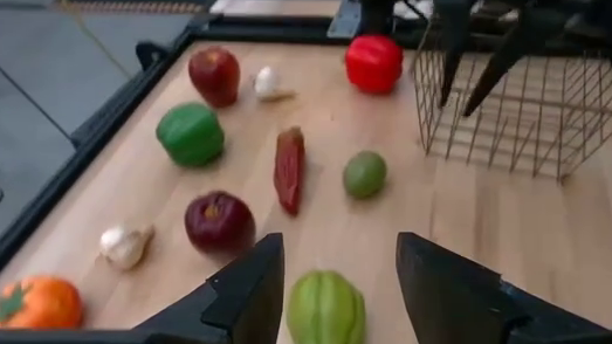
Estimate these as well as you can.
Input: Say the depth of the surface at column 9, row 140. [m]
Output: Approximately 2.064 metres.
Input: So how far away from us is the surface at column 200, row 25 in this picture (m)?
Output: It's roughly 0.788 metres from the lens.
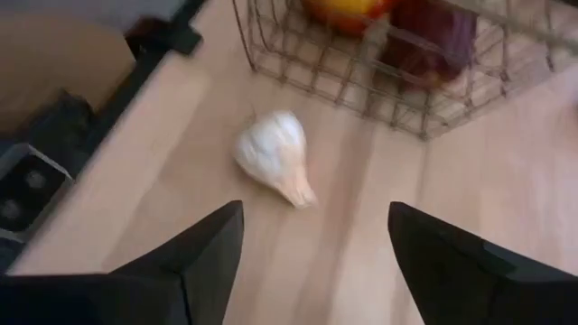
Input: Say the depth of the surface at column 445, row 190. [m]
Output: Approximately 0.228 metres.
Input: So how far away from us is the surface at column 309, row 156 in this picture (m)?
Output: It's roughly 0.223 metres from the lens.
